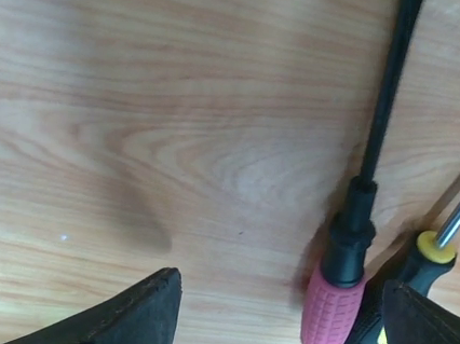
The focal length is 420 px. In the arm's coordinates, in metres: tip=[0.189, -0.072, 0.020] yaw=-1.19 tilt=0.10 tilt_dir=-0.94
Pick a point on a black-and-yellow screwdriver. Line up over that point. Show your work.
Black-and-yellow screwdriver: pixel (430, 257)
Spot straight below the gripper: (276, 248)
Gap right in the image: about 0.054 m
Gap up in the image: about 0.008 m (as if seen from straight overhead; perspective puts the point's pixel below the landing spot)
Image right, in the arm's axes = (cos(yaw), sin(yaw)) = (cos(-1.19), sin(-1.19)) = (0.372, -0.928)
Image up, in the arm's axes = (-sin(yaw), cos(yaw)) = (0.928, 0.372)
Move = gap right * image right + gap up * image up = 0.054 * (0.372, -0.928) + 0.008 * (0.928, 0.372) = (0.028, -0.047) m
New position = tip + move = (0.189, -0.072) + (0.028, -0.047) = (0.217, -0.119) m
Length of the move = sqrt(0.028^2 + (-0.047)^2) = 0.055 m
Lined up before moving (within 0.02 m)? 0.055 >= 0.02, so no
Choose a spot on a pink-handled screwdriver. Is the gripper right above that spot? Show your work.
Pink-handled screwdriver: pixel (336, 286)
Spot straight below the gripper: (276, 248)
Gap right in the image: about 0.020 m
Gap up in the image: about -0.003 m
Image right, in the arm's axes = (cos(yaw), sin(yaw)) = (cos(-1.19), sin(-1.19)) = (0.372, -0.928)
Image up, in the arm's axes = (-sin(yaw), cos(yaw)) = (0.928, 0.372)
Move = gap right * image right + gap up * image up = 0.020 * (0.372, -0.928) + (-0.003) * (0.928, 0.372) = (0.005, -0.020) m
New position = tip + move = (0.189, -0.072) + (0.005, -0.020) = (0.194, -0.092) m
Length of the move = sqrt(0.005^2 + (-0.020)^2) = 0.021 m
Lined up (within 0.02 m)? 0.021 >= 0.02, so no
